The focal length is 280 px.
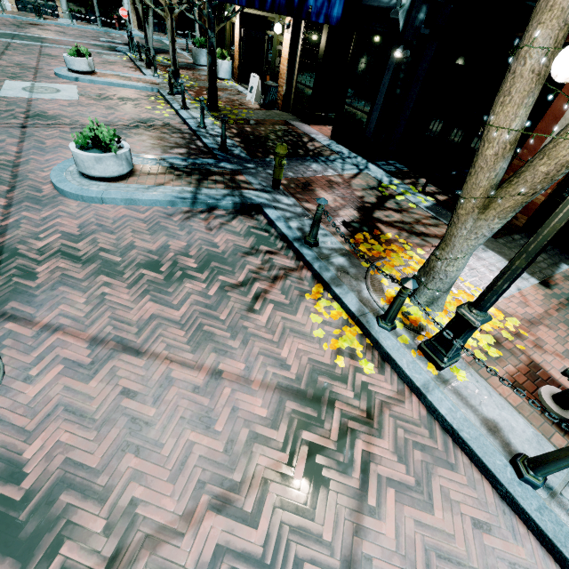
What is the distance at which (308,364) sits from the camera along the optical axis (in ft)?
11.4

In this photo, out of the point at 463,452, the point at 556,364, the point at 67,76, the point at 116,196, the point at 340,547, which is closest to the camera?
the point at 340,547

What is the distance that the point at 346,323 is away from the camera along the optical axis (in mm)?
4074

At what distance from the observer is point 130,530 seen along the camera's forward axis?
218cm

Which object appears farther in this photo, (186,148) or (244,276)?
(186,148)

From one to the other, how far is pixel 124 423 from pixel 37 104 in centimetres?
1087

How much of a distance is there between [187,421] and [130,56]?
839 inches

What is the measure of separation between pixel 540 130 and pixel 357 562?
8.55m

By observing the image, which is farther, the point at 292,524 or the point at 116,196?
the point at 116,196

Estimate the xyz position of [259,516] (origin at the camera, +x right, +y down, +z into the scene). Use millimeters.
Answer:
(-210, 1917, 2355)

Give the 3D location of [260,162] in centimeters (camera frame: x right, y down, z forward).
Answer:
(-63, -329, 766)

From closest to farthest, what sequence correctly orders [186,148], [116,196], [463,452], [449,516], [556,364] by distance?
[449,516] < [463,452] < [556,364] < [116,196] < [186,148]

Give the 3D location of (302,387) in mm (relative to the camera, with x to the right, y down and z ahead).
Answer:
(208, 1173, 3250)

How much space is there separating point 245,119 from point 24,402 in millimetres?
10755

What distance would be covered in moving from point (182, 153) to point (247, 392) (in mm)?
6935

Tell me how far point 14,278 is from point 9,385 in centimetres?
166

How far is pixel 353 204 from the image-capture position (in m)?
6.66

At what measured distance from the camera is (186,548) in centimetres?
215

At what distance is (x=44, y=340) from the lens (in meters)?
3.18

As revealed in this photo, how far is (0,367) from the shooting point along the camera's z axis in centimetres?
289

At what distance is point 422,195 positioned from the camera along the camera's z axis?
7777 millimetres

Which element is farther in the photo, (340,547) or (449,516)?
(449,516)

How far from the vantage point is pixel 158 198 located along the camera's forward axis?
546 cm
